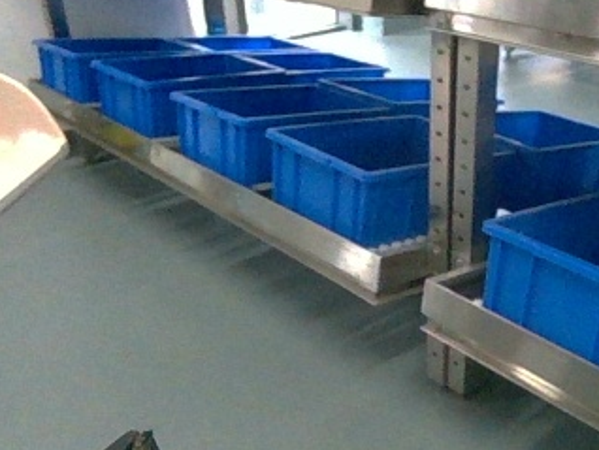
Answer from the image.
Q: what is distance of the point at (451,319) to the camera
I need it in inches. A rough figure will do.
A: 51 in
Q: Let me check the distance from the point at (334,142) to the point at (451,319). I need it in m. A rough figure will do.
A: 0.63 m
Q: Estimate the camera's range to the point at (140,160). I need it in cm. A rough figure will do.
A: 217 cm
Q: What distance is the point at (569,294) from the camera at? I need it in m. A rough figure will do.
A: 1.09 m
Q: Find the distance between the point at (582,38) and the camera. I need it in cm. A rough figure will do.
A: 94 cm
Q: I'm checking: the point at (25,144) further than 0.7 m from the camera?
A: No
